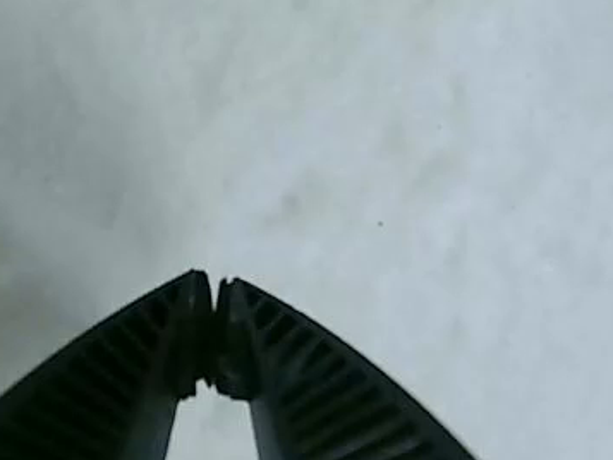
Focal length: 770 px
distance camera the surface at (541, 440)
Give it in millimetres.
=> about 216mm
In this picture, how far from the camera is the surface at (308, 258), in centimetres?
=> about 18.7cm
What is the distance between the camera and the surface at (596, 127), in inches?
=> about 8.7in
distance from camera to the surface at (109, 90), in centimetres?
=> about 16.6cm
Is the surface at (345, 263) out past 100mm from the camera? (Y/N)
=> Y
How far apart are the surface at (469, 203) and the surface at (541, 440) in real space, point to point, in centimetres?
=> about 6.8cm
